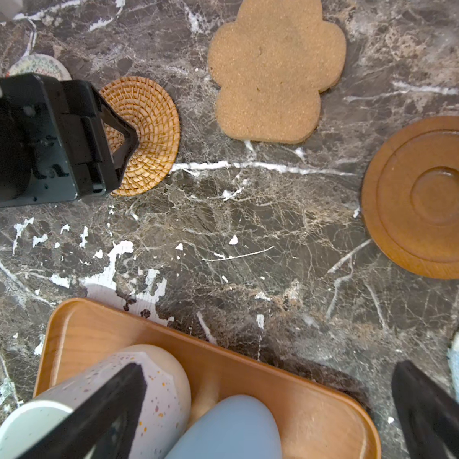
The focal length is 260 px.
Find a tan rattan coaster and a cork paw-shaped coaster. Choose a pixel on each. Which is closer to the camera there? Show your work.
Tan rattan coaster: at (137, 98), depth ≈ 24.3 cm
Cork paw-shaped coaster: at (277, 53), depth ≈ 21.5 cm
Depths: 21.5 < 24.3
Answer: cork paw-shaped coaster
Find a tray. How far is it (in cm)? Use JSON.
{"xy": [326, 426], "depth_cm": 20.3}
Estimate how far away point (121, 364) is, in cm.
18.6
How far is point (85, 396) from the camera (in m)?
0.15
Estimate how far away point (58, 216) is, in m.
0.26
